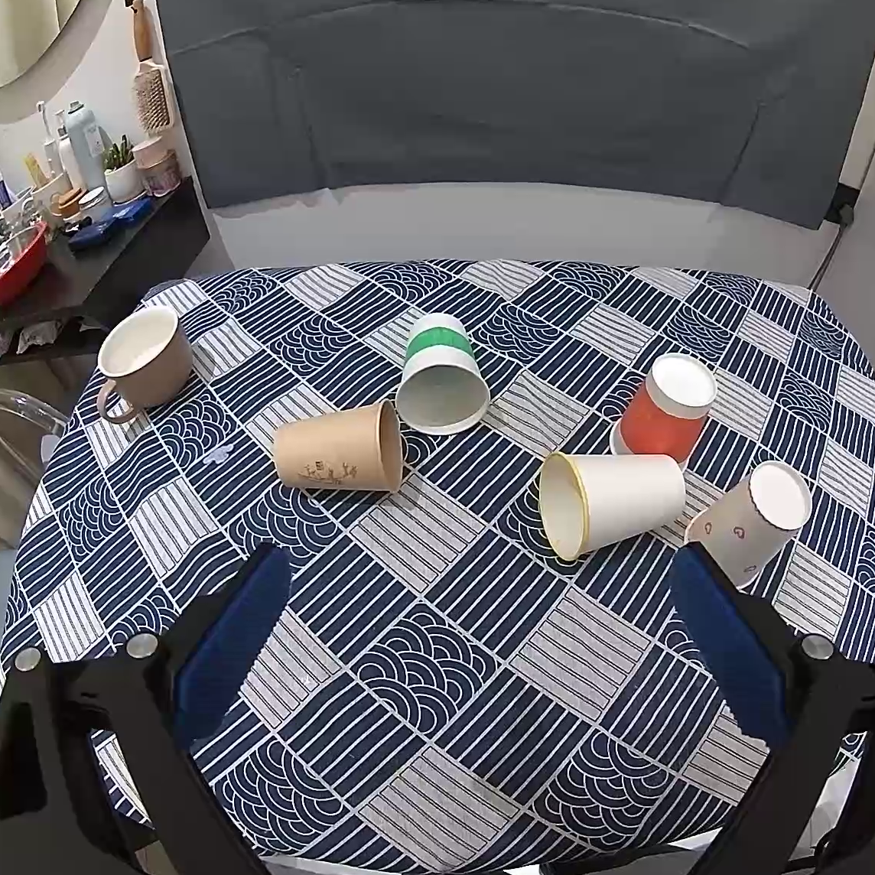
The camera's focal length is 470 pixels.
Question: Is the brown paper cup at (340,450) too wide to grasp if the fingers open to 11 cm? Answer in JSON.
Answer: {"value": false}

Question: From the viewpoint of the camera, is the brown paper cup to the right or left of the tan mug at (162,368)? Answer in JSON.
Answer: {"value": "right"}

